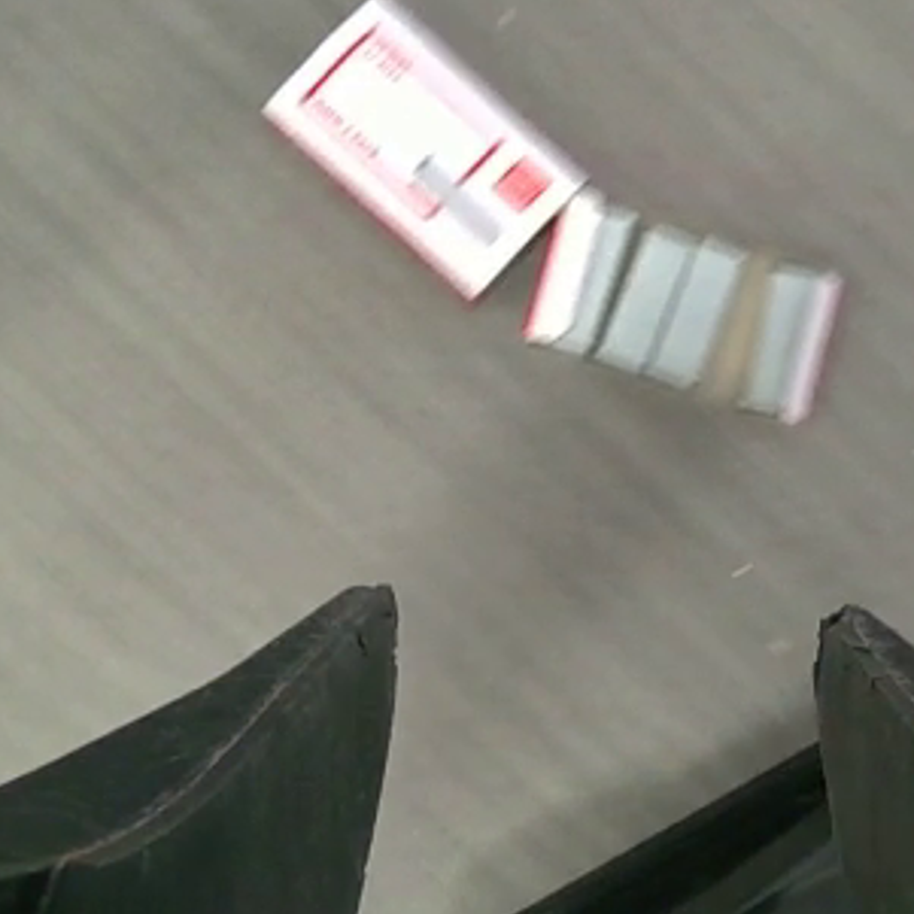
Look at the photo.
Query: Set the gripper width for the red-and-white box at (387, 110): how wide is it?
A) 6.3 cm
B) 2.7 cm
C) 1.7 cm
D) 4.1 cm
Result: D
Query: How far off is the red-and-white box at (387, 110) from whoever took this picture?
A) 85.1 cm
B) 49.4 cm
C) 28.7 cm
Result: C
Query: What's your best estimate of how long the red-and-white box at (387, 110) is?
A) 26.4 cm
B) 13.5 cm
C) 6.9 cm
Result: C
